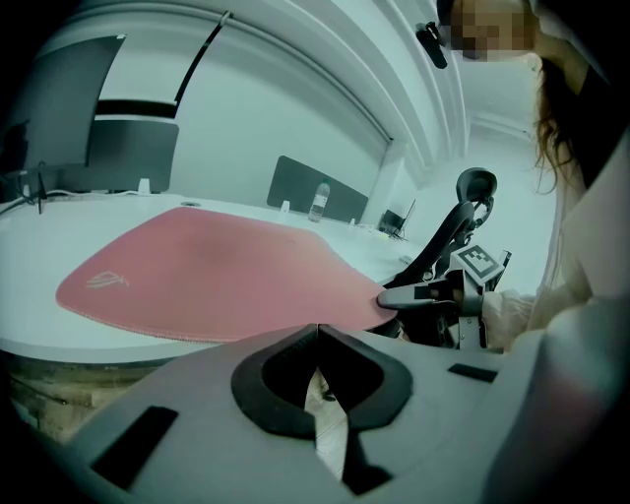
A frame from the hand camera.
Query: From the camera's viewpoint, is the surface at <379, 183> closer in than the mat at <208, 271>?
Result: No
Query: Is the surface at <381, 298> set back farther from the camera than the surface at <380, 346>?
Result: Yes
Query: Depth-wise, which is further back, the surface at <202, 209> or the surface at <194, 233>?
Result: surface at <202, 209>
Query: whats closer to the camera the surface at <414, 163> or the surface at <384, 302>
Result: surface at <384, 302>
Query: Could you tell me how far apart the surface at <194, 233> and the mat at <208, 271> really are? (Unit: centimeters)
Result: 12.9
